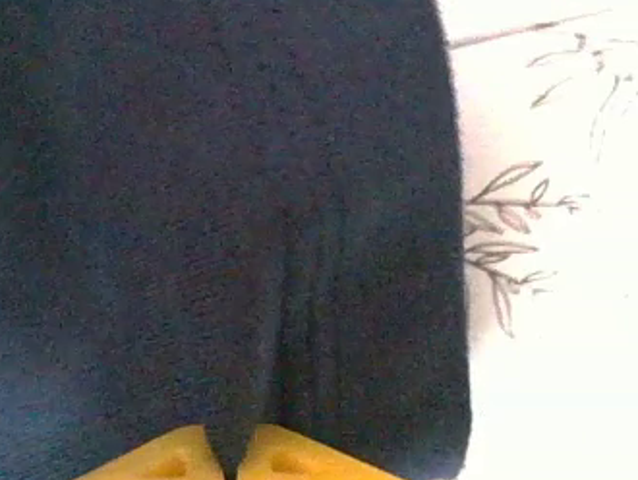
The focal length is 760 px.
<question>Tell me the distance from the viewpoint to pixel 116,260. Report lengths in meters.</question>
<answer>roughly 0.10 m</answer>
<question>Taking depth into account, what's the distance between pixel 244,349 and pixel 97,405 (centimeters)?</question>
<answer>roughly 2 cm</answer>
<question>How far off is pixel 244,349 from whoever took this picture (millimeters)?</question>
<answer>roughly 100 mm</answer>
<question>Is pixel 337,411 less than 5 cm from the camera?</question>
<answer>no</answer>
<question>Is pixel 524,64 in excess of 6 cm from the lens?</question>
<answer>yes</answer>
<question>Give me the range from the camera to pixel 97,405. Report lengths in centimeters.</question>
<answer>roughly 10 cm</answer>
